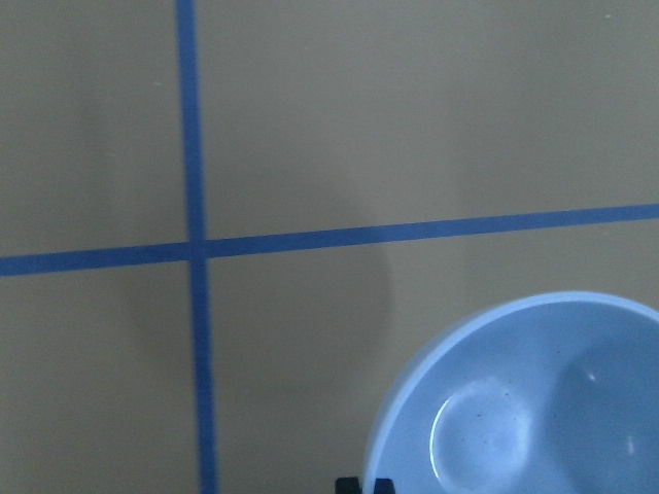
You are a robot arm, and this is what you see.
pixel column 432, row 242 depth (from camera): 289 millimetres
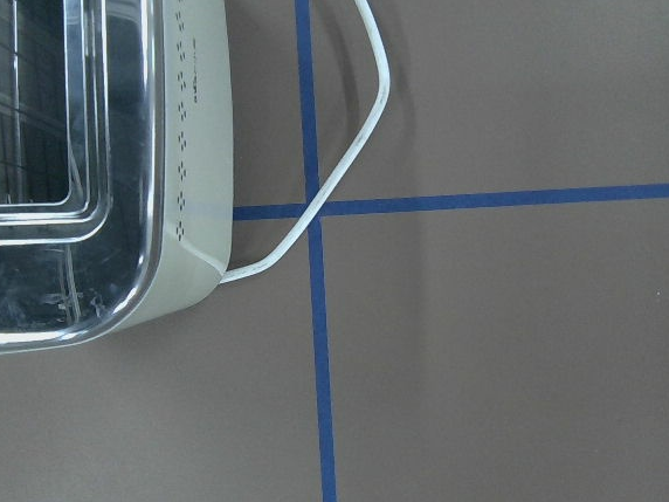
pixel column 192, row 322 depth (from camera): 384 millimetres
